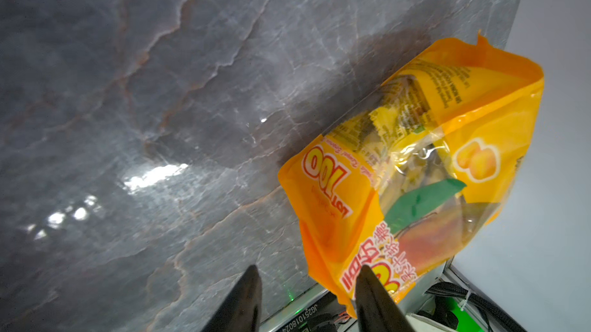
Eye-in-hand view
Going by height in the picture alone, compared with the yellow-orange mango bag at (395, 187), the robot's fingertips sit lower.
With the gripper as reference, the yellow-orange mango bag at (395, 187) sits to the right.
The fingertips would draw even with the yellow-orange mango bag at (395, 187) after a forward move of 1.3 in.
